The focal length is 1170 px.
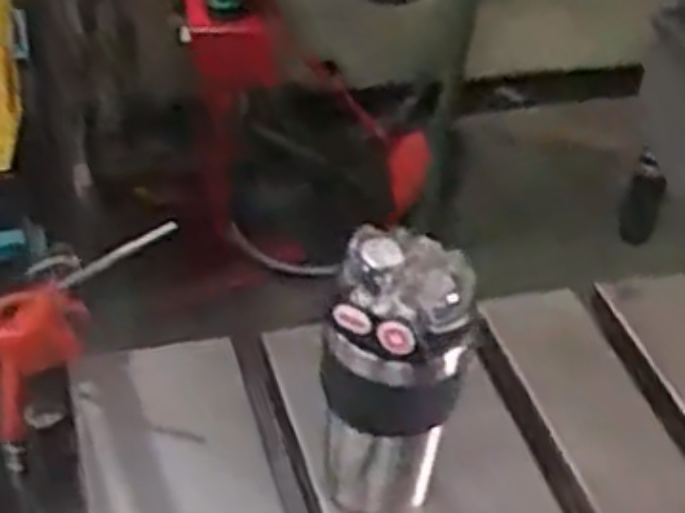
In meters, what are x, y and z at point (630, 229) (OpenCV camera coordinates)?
(0.545, -0.051, 2.204)

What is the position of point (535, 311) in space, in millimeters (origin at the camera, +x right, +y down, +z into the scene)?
(142, 41, 862)

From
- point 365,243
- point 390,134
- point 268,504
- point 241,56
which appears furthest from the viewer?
point 390,134

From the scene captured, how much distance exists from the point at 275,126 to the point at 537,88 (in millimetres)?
546

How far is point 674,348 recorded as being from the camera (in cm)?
85.5

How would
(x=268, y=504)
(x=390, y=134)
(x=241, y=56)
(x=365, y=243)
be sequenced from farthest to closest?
(x=390, y=134) → (x=241, y=56) → (x=268, y=504) → (x=365, y=243)

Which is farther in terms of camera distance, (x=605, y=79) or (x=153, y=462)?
(x=605, y=79)

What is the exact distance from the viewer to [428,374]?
0.637 m

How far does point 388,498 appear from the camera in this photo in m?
0.710

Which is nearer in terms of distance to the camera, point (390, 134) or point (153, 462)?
point (153, 462)

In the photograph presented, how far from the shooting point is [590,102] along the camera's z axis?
2300mm

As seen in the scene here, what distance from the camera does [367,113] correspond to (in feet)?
6.733

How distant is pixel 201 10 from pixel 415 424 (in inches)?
40.57

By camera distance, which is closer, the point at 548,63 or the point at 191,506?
the point at 191,506

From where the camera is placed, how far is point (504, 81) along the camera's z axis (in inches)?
88.82

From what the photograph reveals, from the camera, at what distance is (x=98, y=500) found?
0.777 metres

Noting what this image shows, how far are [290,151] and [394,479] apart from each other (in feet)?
4.844

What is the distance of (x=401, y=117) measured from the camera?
202.2cm

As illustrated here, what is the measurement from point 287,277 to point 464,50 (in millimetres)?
555

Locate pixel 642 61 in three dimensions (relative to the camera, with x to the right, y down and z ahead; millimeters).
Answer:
(570, -370, 2207)

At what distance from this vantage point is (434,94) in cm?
203.1

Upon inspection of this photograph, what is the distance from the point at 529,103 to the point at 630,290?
1467 mm
